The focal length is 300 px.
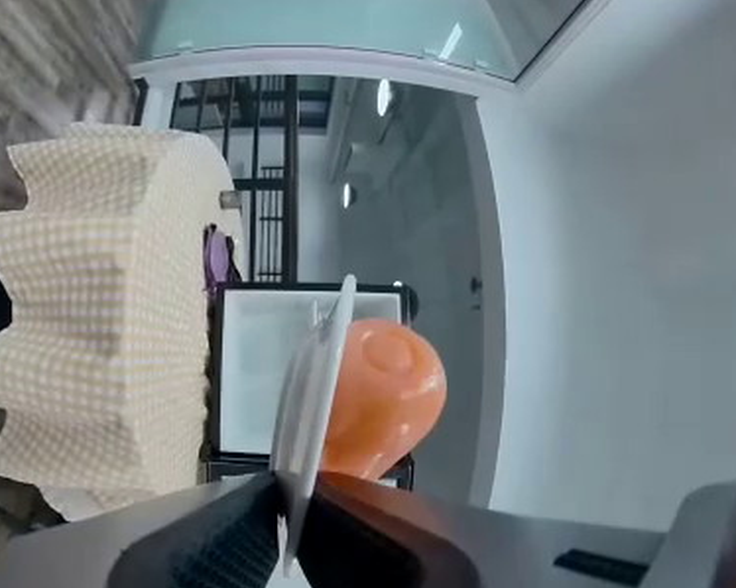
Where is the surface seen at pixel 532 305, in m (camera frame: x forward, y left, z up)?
(1.676, -0.938, -0.052)

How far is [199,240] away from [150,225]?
0.219 metres

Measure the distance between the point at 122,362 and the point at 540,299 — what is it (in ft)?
6.323

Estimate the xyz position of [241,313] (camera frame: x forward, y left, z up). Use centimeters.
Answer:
(61.2, 27.8, -4.1)

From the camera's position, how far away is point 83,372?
9.25 inches

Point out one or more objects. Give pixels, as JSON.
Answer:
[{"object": "plate", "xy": [311, 398]}]

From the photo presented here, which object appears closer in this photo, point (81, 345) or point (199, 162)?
point (81, 345)

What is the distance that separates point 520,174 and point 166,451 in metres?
2.170

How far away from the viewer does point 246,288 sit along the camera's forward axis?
0.621m

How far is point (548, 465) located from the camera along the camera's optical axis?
1.589 m

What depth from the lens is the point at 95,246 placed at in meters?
0.261

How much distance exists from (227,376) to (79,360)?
14.05 inches

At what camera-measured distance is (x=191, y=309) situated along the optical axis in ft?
1.629

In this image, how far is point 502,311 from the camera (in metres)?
1.631

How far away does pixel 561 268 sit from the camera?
179.0cm

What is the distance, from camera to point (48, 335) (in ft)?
0.788

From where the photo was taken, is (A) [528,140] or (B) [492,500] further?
(A) [528,140]

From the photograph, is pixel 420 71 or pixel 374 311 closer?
pixel 374 311
